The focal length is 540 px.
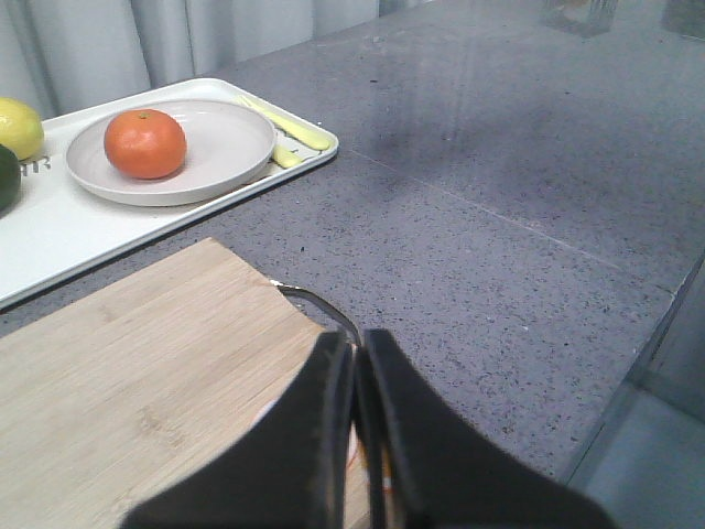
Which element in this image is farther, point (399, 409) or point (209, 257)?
point (209, 257)

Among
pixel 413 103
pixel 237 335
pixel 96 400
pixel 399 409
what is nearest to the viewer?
pixel 399 409

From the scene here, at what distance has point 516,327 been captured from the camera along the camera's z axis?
1.237ft

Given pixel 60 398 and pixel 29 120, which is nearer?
pixel 60 398

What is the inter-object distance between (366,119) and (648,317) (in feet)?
1.252

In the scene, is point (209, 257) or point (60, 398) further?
point (209, 257)

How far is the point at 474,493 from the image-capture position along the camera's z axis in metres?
0.062

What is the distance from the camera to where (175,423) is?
29.8cm

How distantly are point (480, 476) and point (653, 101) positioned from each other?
754 mm

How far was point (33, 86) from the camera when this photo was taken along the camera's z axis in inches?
24.57

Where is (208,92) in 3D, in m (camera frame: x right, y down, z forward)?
(-0.185, -0.189, 0.693)

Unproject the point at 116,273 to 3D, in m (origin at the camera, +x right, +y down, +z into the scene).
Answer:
(-0.183, 0.026, 0.420)

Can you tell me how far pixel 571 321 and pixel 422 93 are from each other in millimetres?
420

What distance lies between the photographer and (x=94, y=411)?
302 millimetres

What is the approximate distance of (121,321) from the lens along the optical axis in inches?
14.09

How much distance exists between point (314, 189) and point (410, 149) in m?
0.130

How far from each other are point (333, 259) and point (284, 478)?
1.216 feet

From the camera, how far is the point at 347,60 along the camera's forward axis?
812mm

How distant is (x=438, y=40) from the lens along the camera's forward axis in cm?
89.4

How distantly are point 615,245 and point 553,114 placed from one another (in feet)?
0.864

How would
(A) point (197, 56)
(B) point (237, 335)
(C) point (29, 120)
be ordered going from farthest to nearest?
(A) point (197, 56), (C) point (29, 120), (B) point (237, 335)

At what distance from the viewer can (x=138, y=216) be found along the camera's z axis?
47.4cm

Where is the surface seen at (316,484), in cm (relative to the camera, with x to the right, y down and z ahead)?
(-0.4, 2.9, 6.4)
